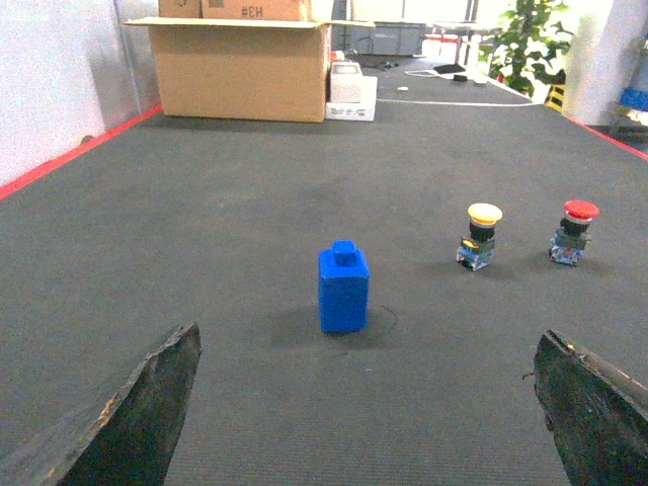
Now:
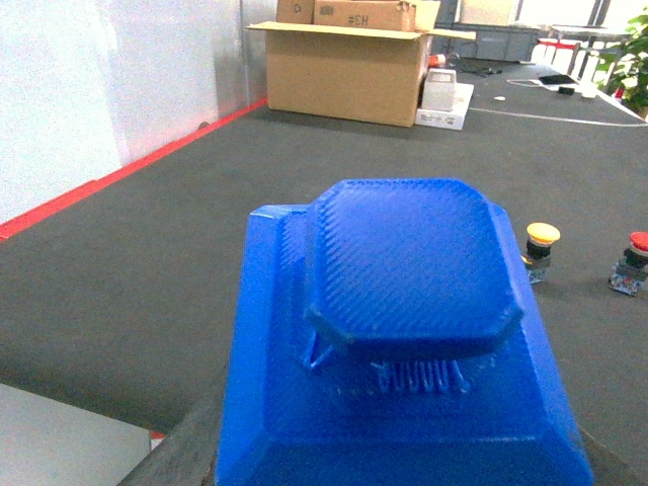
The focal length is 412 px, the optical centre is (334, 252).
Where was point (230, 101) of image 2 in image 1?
[117, 110]
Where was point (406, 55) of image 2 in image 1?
[308, 46]
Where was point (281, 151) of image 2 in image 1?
[186, 159]
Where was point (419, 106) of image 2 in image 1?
[328, 100]
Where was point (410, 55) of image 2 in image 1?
[312, 45]
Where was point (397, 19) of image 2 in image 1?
[293, 10]
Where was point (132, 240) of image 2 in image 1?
[2, 285]
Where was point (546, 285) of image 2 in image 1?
[492, 267]
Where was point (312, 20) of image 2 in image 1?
[200, 14]
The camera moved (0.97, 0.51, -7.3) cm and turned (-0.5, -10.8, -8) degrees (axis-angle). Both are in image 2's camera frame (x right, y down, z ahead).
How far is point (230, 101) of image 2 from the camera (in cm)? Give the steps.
In image 1: (117, 110)
Lens distortion: small
Without the rotation = (117, 110) rotated by (0.5, 10.8, 8) degrees = (227, 94)
Shift in y = 94 - 101 = -7 px, too small to triangulate
Estimated depth ≈ 126.4 cm
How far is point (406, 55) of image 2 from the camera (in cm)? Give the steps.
In image 1: (308, 46)
Lens distortion: small
Without the rotation = (308, 46) rotated by (0.5, 10.8, 8) degrees = (416, 43)
Shift in y = 43 - 55 = -12 px
Pixels from centre = 43 - 252 = -209 px
Depth = (focal length × move down - pixels from centre × move ahead) / shift = (412 × 0.51 - (-209) × (-7.3)) / (-12) = (210.12 - 1525.7) / (-12) = -1315.58 / (-12) = 109.6 cm
